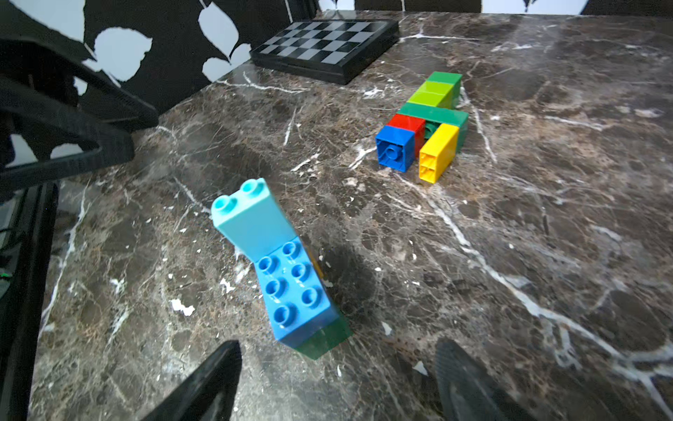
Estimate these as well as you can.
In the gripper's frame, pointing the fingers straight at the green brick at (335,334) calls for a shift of 0.1 cm to the right and 4.0 cm down.
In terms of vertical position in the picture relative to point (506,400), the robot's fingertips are further up.
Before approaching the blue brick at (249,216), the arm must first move 4.5 cm to the left and 3.2 cm up.
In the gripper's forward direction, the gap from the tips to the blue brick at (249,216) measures 4.7 cm.
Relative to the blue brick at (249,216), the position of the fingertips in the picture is lower.
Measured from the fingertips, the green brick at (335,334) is 5.6 cm away.
